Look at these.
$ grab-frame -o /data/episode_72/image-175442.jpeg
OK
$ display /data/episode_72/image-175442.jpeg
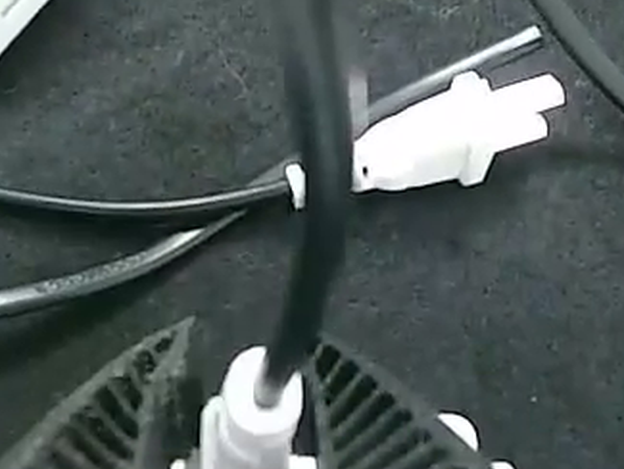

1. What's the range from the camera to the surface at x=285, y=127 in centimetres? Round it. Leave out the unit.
17
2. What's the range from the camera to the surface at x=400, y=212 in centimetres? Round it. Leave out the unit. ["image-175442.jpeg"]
17
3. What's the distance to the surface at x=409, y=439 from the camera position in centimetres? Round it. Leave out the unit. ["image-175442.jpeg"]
10
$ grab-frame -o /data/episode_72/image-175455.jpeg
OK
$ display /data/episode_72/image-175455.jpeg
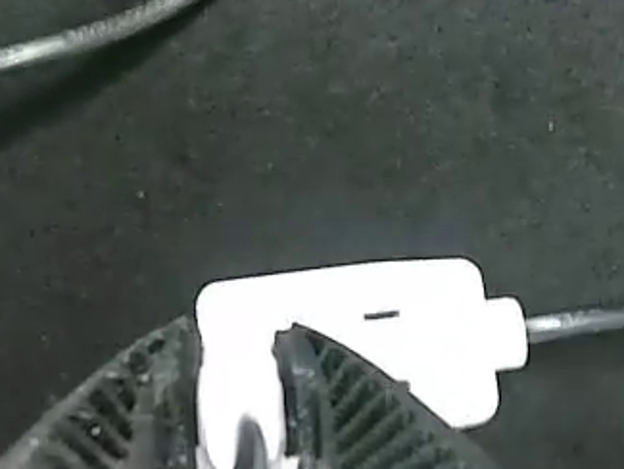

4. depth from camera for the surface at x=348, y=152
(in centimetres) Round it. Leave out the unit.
16
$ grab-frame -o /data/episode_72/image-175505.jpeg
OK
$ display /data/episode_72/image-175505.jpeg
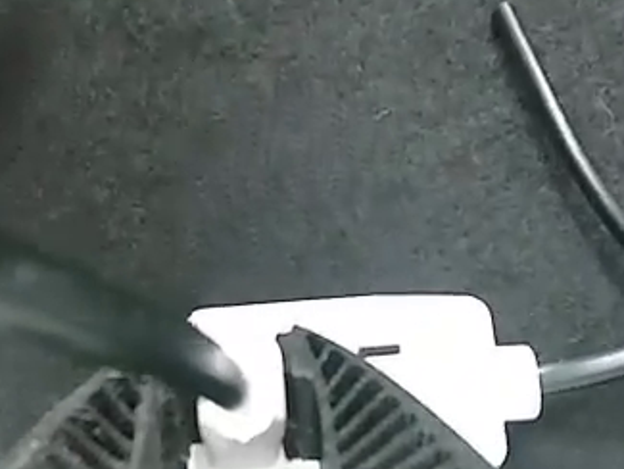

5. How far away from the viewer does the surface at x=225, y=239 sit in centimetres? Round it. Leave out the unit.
16
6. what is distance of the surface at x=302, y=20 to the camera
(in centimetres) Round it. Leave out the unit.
17
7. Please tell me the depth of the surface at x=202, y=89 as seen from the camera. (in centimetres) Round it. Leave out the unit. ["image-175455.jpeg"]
16
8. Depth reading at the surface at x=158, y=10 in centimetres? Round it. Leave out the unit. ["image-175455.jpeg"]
16
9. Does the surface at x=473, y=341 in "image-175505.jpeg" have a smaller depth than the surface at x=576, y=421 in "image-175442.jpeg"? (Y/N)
Y
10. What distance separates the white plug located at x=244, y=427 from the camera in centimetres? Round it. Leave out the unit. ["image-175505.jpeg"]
12
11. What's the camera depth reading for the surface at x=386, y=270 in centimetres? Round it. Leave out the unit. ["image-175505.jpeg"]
16
